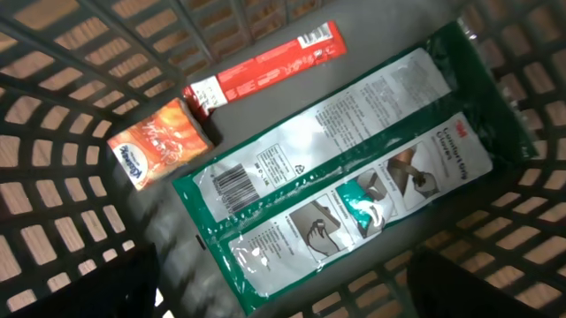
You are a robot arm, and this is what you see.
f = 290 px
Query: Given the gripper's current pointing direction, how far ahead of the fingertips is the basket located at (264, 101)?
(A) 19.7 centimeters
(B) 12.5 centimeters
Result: A
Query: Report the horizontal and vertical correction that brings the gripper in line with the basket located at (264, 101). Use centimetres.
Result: 1.9 centimeters to the left, 0.2 centimeters up
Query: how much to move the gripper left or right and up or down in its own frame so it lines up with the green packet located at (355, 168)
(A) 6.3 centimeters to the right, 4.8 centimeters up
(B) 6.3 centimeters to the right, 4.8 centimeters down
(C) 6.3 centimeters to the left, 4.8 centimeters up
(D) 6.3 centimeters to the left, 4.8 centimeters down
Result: B
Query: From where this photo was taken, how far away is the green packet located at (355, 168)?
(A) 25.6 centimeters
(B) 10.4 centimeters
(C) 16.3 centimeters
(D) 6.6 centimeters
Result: A
